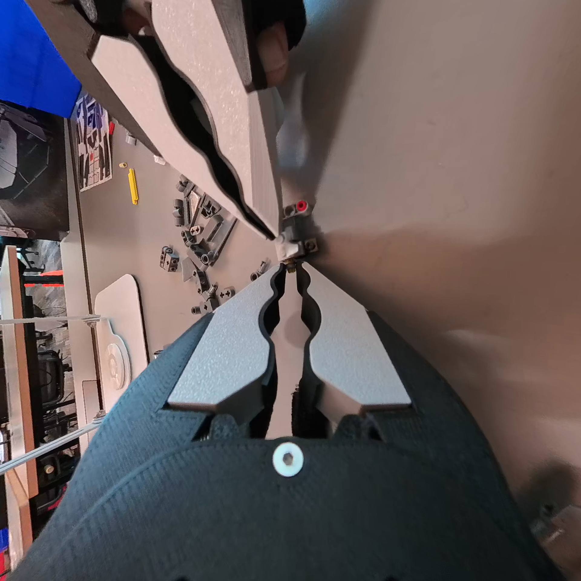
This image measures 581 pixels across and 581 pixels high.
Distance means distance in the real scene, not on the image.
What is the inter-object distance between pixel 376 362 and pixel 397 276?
0.196 feet

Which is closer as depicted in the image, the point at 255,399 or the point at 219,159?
the point at 255,399

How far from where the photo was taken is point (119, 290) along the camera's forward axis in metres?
0.328

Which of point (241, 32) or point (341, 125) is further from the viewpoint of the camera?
point (341, 125)

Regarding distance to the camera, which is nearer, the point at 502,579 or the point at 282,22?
the point at 502,579

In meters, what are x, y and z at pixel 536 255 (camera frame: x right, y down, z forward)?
(0.091, -0.013, 0.090)

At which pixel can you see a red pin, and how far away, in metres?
(301,206), 0.144 metres

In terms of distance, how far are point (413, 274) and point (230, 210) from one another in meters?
0.097

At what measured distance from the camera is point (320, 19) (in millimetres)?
139

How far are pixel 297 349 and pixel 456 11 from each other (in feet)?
0.581

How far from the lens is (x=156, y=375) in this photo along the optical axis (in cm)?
7.0

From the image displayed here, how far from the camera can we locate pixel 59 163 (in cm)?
47.7

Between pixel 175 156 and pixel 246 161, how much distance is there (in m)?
0.038

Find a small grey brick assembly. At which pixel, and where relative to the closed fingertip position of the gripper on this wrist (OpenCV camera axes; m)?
(290, 245), offset (0.000, -0.010, -0.013)

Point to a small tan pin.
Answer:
[291, 266]

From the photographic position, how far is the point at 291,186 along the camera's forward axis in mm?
156

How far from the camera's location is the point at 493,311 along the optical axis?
0.323 feet

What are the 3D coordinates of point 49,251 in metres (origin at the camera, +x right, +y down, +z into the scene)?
(-4.039, -0.651, 4.080)

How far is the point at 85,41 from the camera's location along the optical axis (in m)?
0.096

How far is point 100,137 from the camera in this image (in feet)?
1.175
